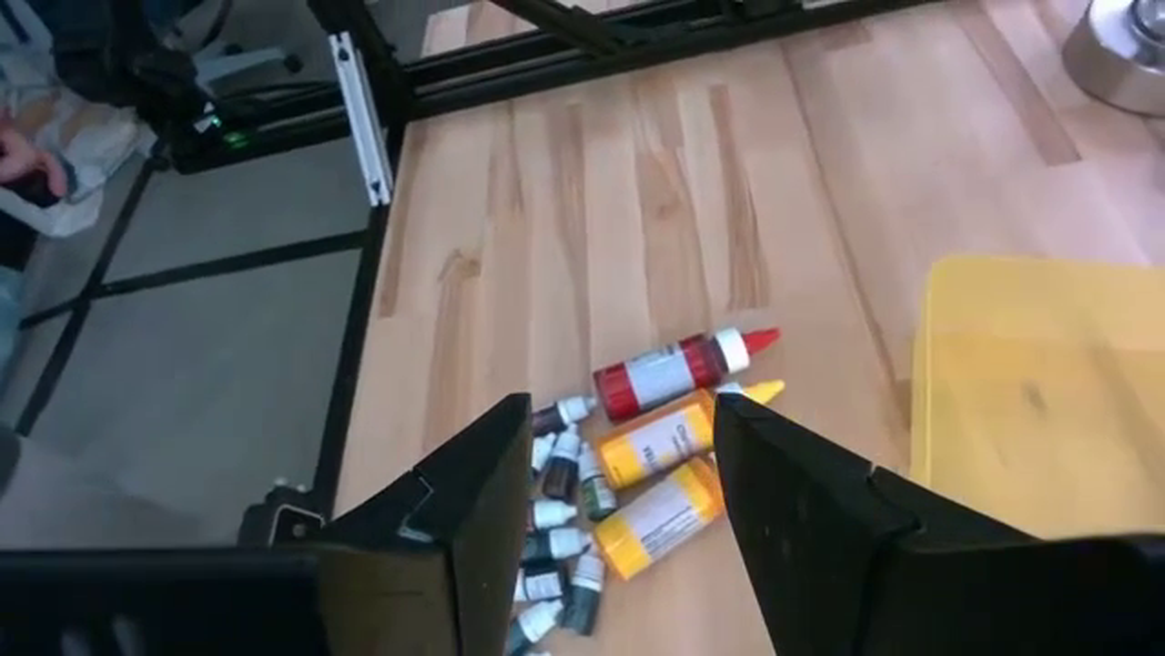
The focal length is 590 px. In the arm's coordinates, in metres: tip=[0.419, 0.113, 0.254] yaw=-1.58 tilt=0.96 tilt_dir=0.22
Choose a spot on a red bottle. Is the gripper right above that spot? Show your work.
Red bottle: at (667, 378)
Where the gripper would land: (745, 605)
Offset right in the picture ≈ -0.027 m
Offset up in the picture ≈ 0.126 m
Picture right, in the arm's axes = (cos(yaw), sin(yaw)) = (cos(-1.58), sin(-1.58)) = (-0.009, -1.000)
Picture up, in the arm's axes = (-sin(yaw), cos(yaw)) = (1.000, -0.009)
Move = offset right × picture right + offset up × picture up = -0.027 × (-0.009, -1.000) + 0.126 × (1.000, -0.009) = (0.126, 0.026) m
Goal = tip + move = (0.419, 0.113) + (0.126, 0.026) = (0.545, 0.139) m
Length of the move = √(0.126² + 0.026²) = 0.129 m
Lined up (within 0.02 m)? 0.129 ≥ 0.02, so no
